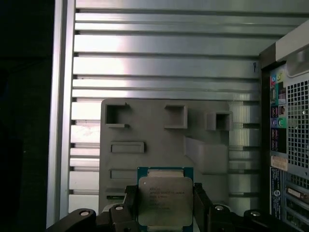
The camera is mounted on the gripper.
Compute the depth of the grey plate at pixel (159, 140) in camera coordinates. (Unit: inches)
12.8in
Estimate the camera's range to the bench at pixel (169, 48). (Unit: inches)
13.3in
Check which of the spot at pixel (25, 203) and the cpu at pixel (165, 200) is farther from the camera.
the spot at pixel (25, 203)
Estimate how far from the lens the spot at pixel (53, 27) is. (Unit: inches)
46.5in
Estimate the camera's range to the spot at pixel (29, 104). (Unit: inches)
46.3in
Compare the depth of the spot at pixel (148, 93) and the spot at pixel (174, 187). Which is farther?
the spot at pixel (148, 93)
How much farther off is the spot at pixel (14, 83) than the spot at pixel (116, 174)? (Unit: inches)
34.1in
